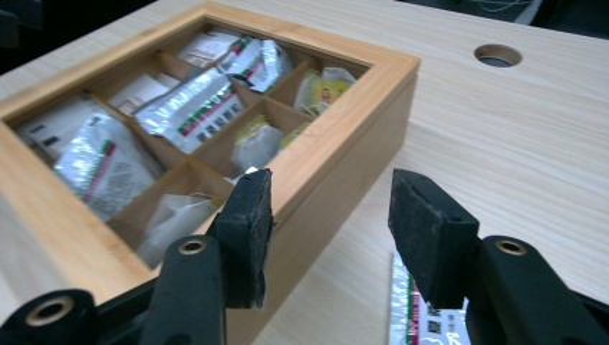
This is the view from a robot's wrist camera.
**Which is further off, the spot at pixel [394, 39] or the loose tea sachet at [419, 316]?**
The spot at pixel [394, 39]

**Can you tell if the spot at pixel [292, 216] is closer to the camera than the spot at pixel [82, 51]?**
Yep

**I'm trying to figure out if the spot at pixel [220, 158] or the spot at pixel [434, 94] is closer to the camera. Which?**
The spot at pixel [220, 158]

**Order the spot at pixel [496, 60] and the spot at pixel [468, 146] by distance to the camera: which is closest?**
The spot at pixel [468, 146]

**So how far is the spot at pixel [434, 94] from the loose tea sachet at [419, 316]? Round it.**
23 cm

